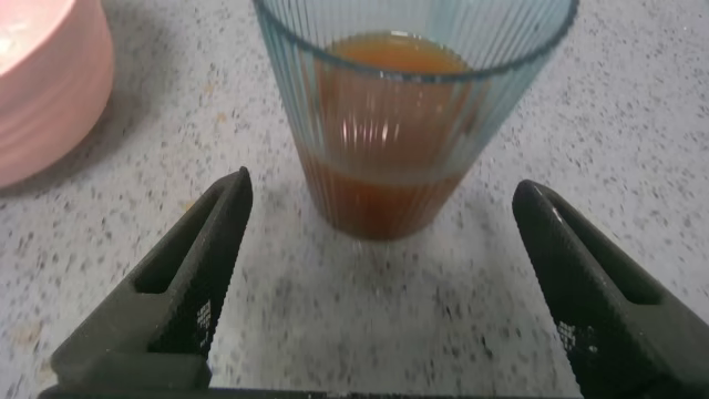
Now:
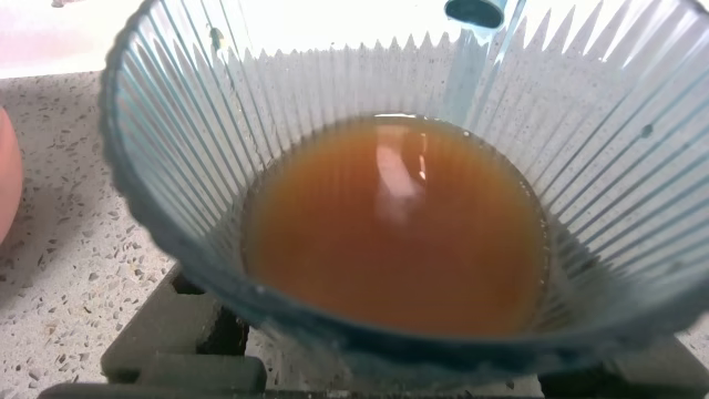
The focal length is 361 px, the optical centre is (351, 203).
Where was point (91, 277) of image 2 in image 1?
[163, 144]
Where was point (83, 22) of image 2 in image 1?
out of view
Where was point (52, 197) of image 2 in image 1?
[125, 89]
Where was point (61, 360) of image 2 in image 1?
[149, 194]
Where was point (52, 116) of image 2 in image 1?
[115, 27]
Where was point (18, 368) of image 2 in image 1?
[121, 197]
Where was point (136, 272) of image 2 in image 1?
[196, 142]
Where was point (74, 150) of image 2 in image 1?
[137, 54]
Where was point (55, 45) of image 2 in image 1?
out of view
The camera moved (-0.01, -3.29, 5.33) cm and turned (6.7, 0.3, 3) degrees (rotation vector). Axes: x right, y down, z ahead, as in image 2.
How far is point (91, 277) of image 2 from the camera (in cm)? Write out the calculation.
Match in image 1: (163, 144)
Lens distortion: small
Corrected for the turn = (163, 144) rotated by (-6.7, -0.3, -3) degrees = (161, 196)
Disparity in y = 196 - 277 = -81 px
Pixels from centre = 196 - 203 = -7 px
Depth = (focal length · move down - pixels from centre · move ahead) / disparity = (361 · (-3.29) - (-7) · 5.33) / (-81) = (-1187.69 - (-37.31)) / (-81) = -1150.38 / (-81) = 14.2 cm
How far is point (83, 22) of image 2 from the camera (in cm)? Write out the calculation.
Match in image 1: out of view, so can't triangulate
Depth ≈ 20.0 cm
